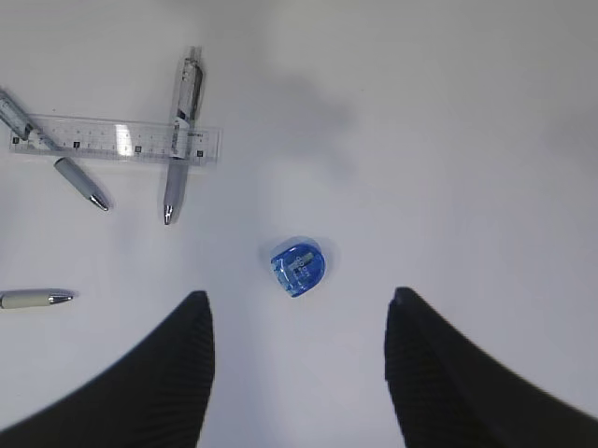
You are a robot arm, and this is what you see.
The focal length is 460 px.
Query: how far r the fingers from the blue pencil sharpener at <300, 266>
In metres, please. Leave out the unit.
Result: 0.242
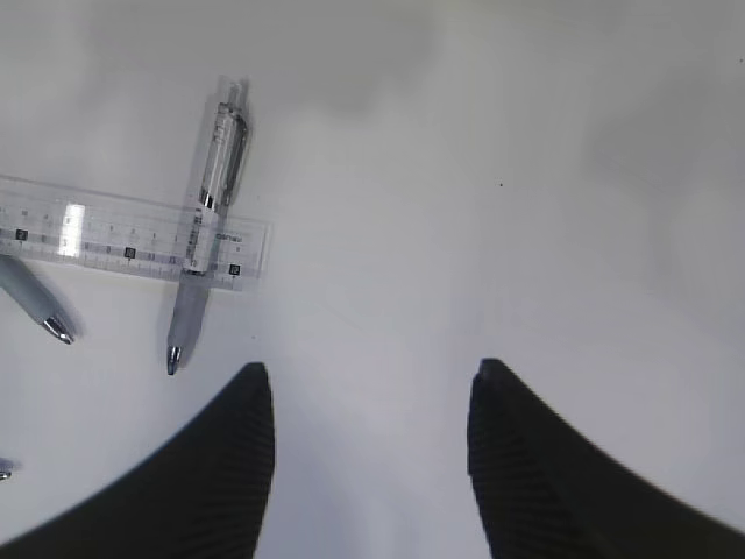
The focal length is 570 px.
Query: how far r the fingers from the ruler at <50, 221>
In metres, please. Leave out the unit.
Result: 0.224
